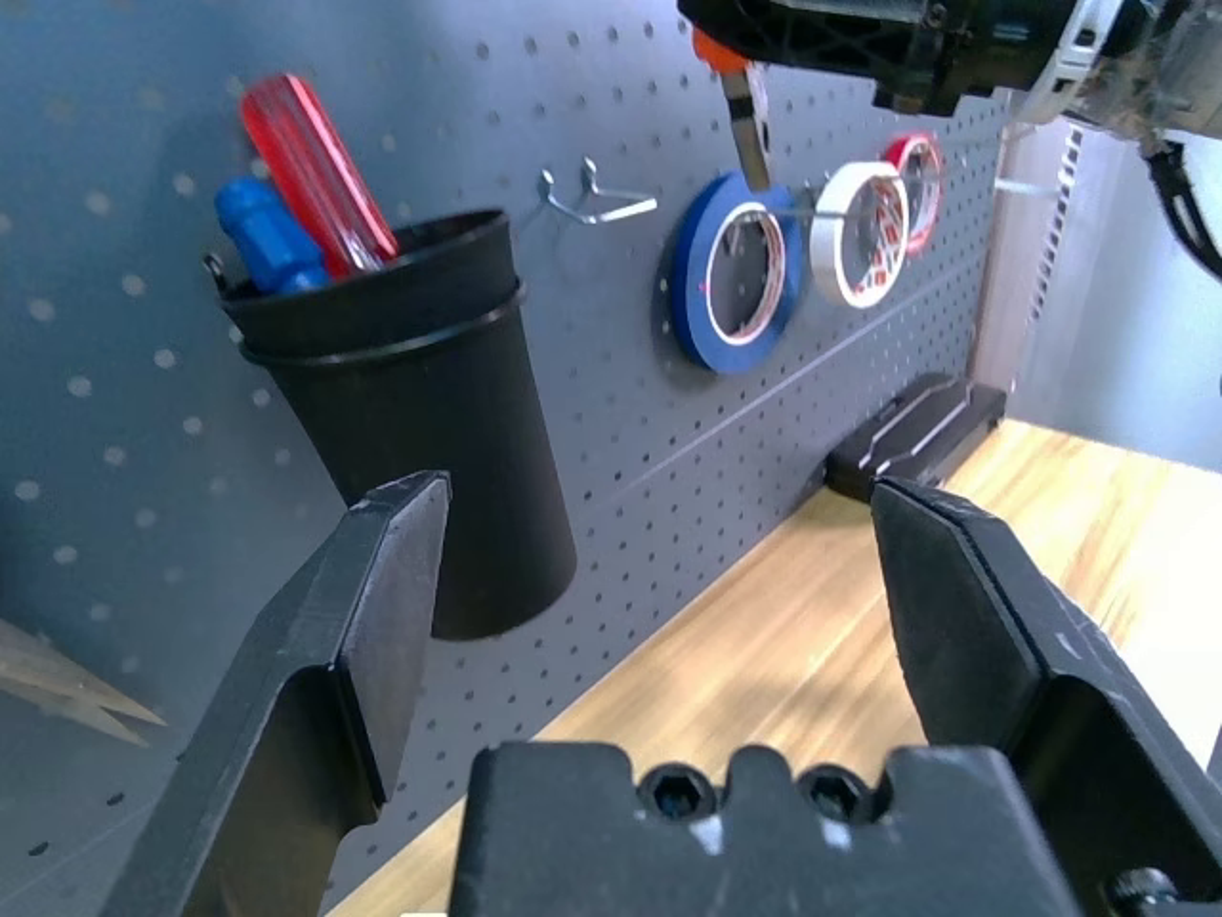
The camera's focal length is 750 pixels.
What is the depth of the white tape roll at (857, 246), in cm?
45.1
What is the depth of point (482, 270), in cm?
18.8
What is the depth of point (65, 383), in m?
0.22
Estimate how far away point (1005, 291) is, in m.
0.97
